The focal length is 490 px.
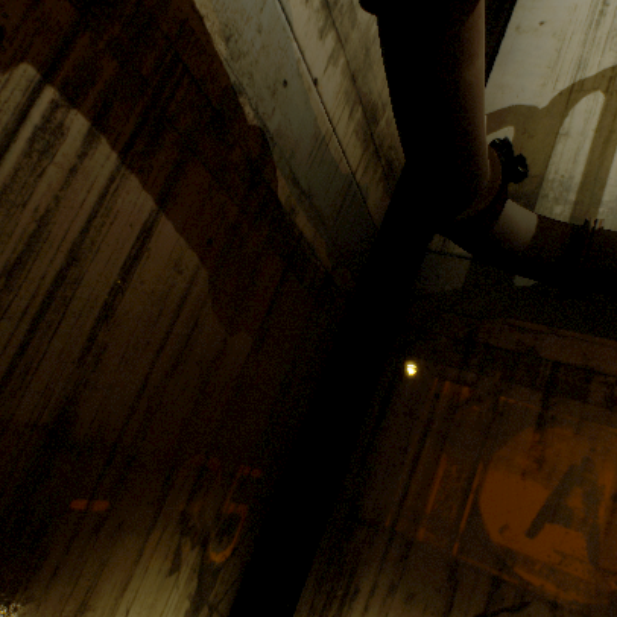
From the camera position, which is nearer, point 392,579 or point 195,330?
point 195,330

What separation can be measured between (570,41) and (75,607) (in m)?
6.79

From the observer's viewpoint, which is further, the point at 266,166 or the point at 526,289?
the point at 526,289

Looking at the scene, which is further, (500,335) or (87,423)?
(500,335)

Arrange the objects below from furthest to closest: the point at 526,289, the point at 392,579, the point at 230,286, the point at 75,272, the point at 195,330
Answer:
the point at 526,289 → the point at 392,579 → the point at 230,286 → the point at 195,330 → the point at 75,272

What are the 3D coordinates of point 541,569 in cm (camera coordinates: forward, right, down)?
(364, 182, 204)

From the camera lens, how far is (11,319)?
1944mm

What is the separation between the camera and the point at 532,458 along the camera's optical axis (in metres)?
3.98

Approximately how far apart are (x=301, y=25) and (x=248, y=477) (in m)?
3.28

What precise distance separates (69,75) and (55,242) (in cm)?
65

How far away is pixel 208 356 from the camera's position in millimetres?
3101

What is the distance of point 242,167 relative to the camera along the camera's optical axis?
9.87 ft

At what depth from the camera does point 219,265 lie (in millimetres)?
3007

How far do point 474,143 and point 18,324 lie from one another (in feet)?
8.31

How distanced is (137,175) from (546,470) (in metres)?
3.73

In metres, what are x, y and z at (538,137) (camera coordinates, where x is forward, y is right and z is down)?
(5.18, 2.39, -1.75)

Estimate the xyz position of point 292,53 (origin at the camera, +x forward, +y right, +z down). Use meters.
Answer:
(3.21, -0.10, -1.60)

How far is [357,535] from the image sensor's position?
4205 mm

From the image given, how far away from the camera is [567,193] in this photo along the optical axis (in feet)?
15.8

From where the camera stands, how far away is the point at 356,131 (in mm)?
4216

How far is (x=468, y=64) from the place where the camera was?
2.45 m

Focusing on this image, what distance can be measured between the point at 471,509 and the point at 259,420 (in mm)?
1948

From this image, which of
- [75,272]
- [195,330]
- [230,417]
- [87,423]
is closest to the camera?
[75,272]
